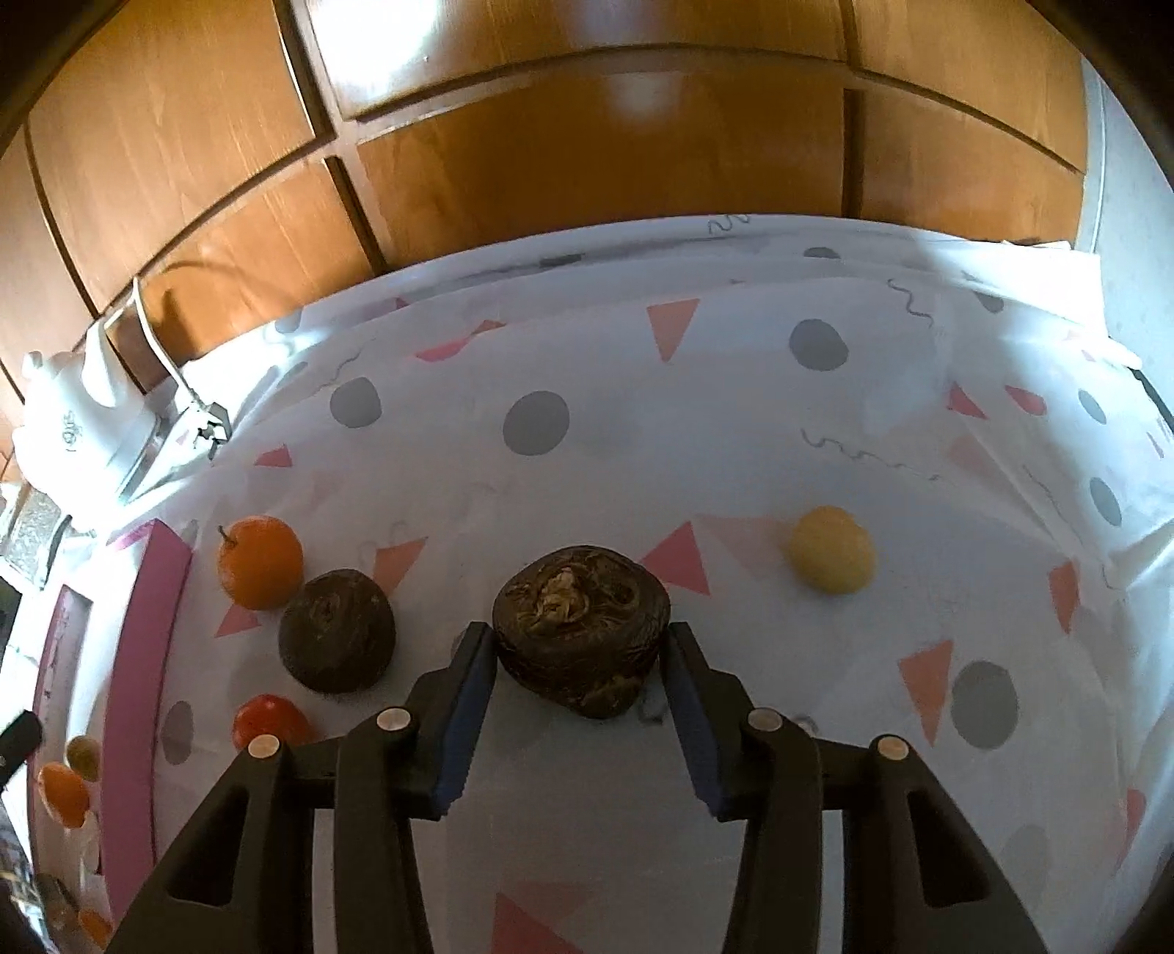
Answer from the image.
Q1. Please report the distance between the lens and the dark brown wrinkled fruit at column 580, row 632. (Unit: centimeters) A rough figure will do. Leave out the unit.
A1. 11

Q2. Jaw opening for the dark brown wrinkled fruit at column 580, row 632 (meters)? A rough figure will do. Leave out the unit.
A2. 0.05

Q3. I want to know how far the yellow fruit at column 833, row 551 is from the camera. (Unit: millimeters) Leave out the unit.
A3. 120

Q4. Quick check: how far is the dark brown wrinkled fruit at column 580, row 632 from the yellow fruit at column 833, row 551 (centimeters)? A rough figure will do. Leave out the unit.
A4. 8

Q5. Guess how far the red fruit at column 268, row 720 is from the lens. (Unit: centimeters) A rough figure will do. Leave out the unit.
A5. 11

